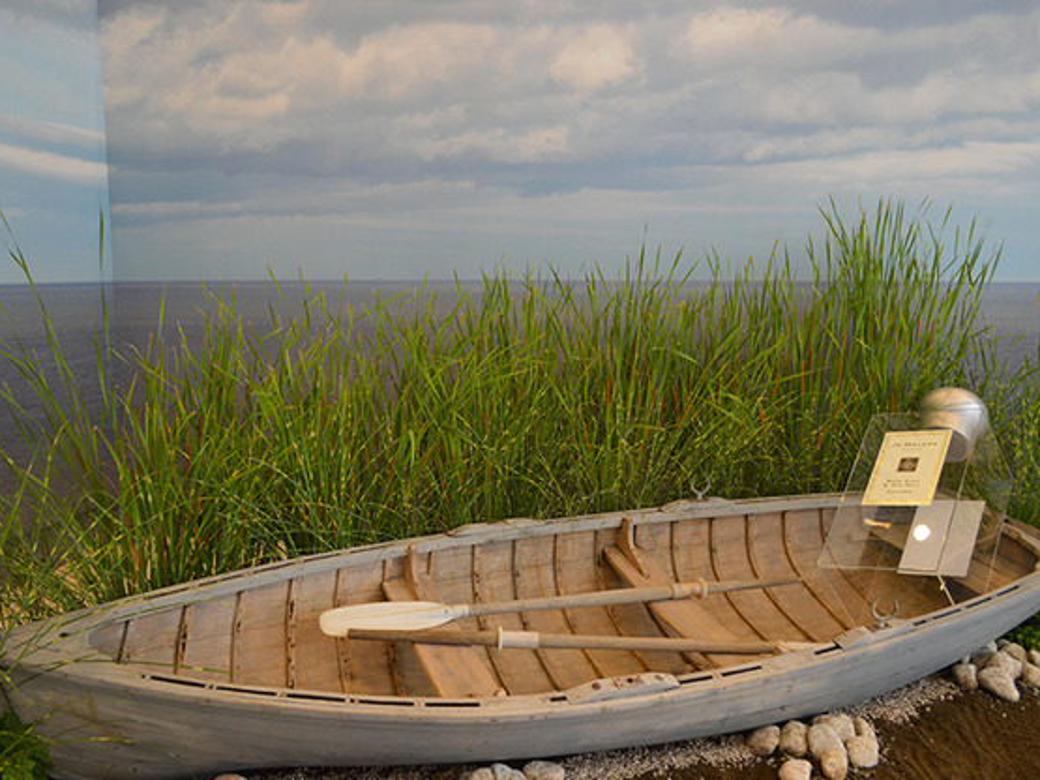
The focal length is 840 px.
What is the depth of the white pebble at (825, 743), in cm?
221.8
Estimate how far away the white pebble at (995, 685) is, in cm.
258.6
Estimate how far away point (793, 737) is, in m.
2.227
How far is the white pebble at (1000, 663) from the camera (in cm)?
269.3
